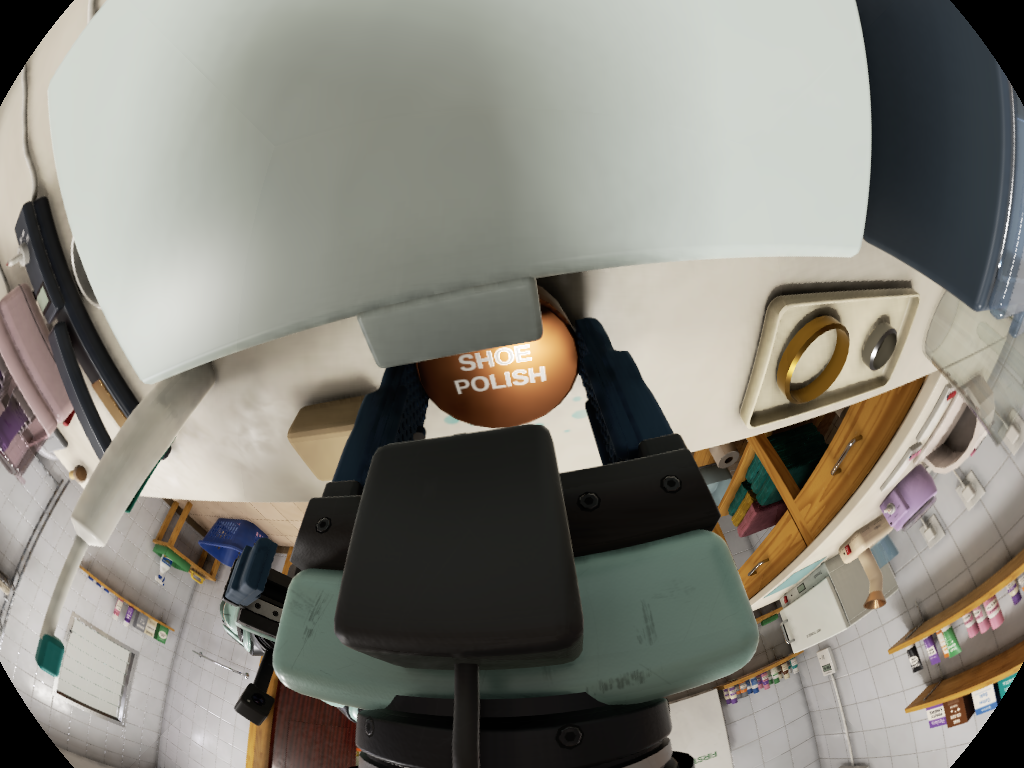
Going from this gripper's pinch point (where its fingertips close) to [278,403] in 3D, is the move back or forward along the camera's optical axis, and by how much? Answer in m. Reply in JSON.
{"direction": "forward", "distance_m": 0.035}

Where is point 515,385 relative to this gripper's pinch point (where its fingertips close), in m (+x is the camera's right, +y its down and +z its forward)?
(0.008, 0.012, 0.001)

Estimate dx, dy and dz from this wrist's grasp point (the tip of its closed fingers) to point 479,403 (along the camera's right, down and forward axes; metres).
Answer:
(-0.009, 0.020, 0.007)

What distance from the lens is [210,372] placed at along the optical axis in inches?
6.64

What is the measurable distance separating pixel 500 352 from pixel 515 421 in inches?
1.60

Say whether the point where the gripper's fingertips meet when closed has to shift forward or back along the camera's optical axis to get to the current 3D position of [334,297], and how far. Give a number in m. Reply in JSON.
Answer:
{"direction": "back", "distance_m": 0.092}

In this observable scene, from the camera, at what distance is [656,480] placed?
0.220ft

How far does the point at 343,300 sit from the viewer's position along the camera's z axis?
67 millimetres

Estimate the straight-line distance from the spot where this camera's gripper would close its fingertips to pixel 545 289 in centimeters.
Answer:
4.0

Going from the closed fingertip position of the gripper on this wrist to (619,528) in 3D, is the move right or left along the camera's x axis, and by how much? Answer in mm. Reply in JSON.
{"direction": "right", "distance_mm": 27}

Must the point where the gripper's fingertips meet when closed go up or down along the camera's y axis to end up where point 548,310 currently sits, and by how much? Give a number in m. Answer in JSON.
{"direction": "up", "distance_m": 0.018}

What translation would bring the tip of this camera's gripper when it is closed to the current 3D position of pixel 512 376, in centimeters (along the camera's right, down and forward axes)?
(0.7, 0.8, -0.2)

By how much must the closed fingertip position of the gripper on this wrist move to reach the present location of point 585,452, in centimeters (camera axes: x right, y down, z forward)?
(5.6, 5.7, 7.3)

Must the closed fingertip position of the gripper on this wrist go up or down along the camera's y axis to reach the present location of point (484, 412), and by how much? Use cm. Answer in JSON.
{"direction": "down", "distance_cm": 2.5}

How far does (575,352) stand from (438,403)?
6.8 centimetres

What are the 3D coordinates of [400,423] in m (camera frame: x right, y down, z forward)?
(-0.041, 0.015, 0.125)

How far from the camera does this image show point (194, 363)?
7.3 cm

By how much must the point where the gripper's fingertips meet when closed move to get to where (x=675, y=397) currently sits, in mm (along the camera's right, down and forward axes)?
(110, 19, 48)

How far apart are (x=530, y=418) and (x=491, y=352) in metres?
0.04

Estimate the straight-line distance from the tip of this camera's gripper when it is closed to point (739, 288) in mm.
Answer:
138
